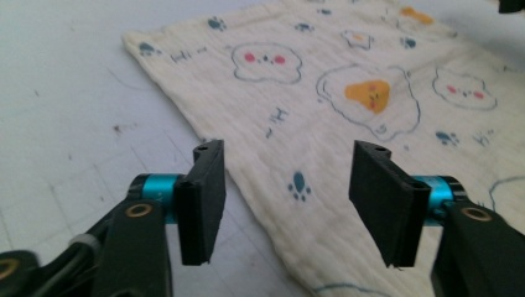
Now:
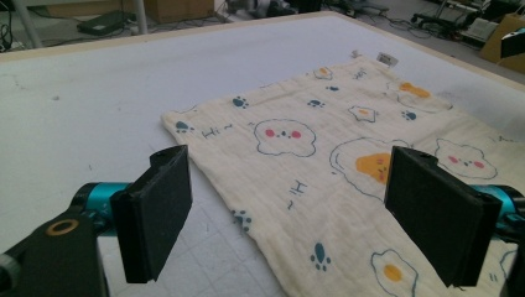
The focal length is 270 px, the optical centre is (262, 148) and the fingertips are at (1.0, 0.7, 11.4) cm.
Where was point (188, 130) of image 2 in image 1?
[154, 52]
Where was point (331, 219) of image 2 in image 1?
[313, 148]
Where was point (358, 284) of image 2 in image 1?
[339, 213]
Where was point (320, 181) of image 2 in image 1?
[303, 108]
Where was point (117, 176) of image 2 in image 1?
[71, 103]
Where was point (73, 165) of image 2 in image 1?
[16, 90]
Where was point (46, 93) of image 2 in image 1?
out of view
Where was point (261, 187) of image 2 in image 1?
[237, 114]
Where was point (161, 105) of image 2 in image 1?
[121, 24]
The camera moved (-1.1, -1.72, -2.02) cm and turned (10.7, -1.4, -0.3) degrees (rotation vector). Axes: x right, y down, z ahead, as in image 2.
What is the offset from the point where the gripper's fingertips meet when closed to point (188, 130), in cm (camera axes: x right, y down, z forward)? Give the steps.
Match in image 1: (154, 52)
Lens distortion: small
Without the rotation = (154, 52) rotated by (-10.7, 1.4, 0.3) degrees = (167, 106)
Shift in y = 106 − 130 = -24 px
Pixels from centre = 106 − 148 = -42 px
Depth = (focal length × move down − pixels from centre × move ahead) ÷ shift = (270 × (-1.72) − (-42) × (-2.02)) ÷ (-24) = (-464.4 − 84.84) ÷ (-24) = -549.24 ÷ (-24) = 22.9 cm
Right of the camera = (x − centre x) × depth ÷ focal length = (188 − 262) × 22.9 ÷ 270 = -6.3 cm
Down from the camera = (y − centre y) × depth ÷ focal length = (130 − 148) × 22.9 ÷ 270 = -1.5 cm
Offset = (right, down, depth) − fingertips = (-6.3, -1.5, 22.9) − (1.0, 0.7, 11.4) = (-7.3, -2.2, 11.5) cm
Would the fingertips close on that exact spot? no
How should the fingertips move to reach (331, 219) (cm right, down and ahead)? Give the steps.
Match in image 1: (313, 148)
Lens distortion: small
Without the rotation = (313, 148) rotated by (-10.7, 1.4, 0.3) degrees = (321, 199)
Shift in y = 199 − 219 = -20 px
Pixels from centre = 199 − 148 = 51 px
Depth = (focal length × move down − pixels from centre × move ahead) ÷ shift = (270 × (-1.72) − 51 × (-2.02)) ÷ (-20) = (-464.4 − (-103.02)) ÷ (-20) = -361.38 ÷ (-20) = 18.1 cm
Right of the camera = (x − centre x) × depth ÷ focal length = (331 − 262) × 18.1 ÷ 270 = 4.6 cm
Down from the camera = (y − centre y) × depth ÷ focal length = (219 − 148) × 18.1 ÷ 270 = 4.8 cm
Offset = (right, down, depth) − fingertips = (4.6, 4.8, 18.1) − (1.0, 0.7, 11.4) = (3.6, 4.1, 6.7) cm
Would the fingertips close on that exact spot? no
